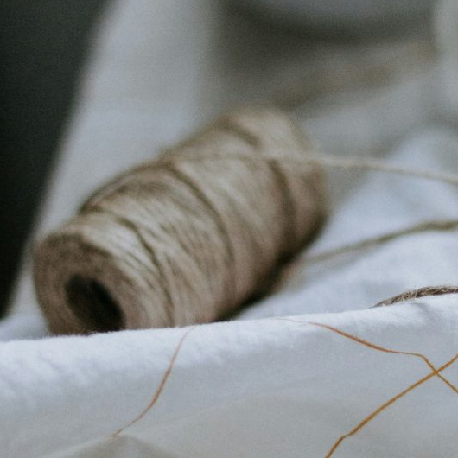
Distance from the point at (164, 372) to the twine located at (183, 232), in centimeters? Approximately 6.8 centimeters.
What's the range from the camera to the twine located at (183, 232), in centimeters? Approximately 43.0 centimeters.
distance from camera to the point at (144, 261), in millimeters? Approximately 413 millimeters.
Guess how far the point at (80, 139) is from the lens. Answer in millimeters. Approximately 574 millimeters.
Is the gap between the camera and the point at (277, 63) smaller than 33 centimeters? No.
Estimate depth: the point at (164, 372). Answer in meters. Approximately 0.371 meters.
